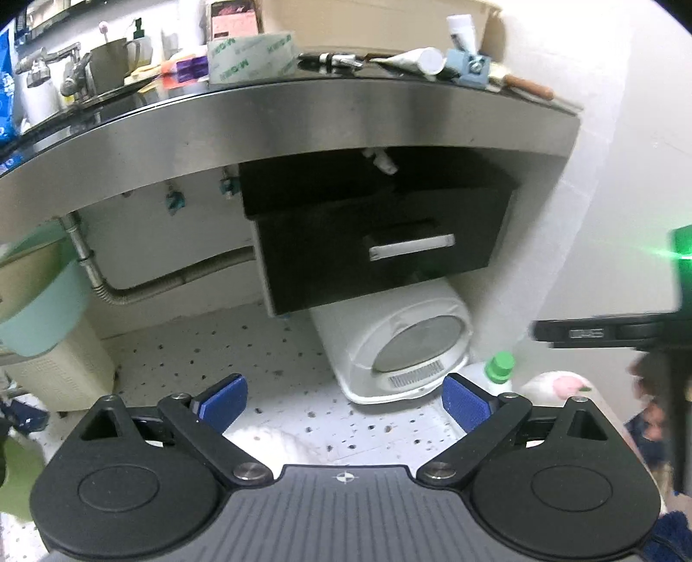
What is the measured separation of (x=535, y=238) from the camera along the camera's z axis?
0.515 meters

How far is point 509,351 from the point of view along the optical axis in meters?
0.657

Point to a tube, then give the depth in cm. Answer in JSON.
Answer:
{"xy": [411, 59], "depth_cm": 26.4}

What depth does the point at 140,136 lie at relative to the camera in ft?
0.665

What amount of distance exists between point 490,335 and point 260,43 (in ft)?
2.366

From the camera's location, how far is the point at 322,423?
2.577ft

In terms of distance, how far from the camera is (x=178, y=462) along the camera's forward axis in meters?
0.059

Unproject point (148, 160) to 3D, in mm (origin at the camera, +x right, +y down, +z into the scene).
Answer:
(-173, -125, 222)

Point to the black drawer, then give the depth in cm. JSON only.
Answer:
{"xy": [381, 242], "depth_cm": 46.1}

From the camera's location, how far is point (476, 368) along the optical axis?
0.729m

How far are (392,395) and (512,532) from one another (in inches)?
28.29

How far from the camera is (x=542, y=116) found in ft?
1.034

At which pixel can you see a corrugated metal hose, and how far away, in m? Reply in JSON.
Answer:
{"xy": [143, 290], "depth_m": 0.605}

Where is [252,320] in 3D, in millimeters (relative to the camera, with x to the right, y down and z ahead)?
(-305, 54, 1002)

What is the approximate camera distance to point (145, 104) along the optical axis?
0.195 m

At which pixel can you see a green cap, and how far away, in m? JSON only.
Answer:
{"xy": [500, 368], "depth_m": 0.606}

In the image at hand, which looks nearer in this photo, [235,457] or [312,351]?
[235,457]

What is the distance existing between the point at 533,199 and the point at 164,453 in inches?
24.16

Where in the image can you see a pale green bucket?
[39, 311]

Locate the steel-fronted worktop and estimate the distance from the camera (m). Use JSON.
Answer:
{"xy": [303, 117], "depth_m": 0.249}

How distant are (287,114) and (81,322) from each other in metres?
0.767

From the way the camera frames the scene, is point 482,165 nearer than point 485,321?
Yes
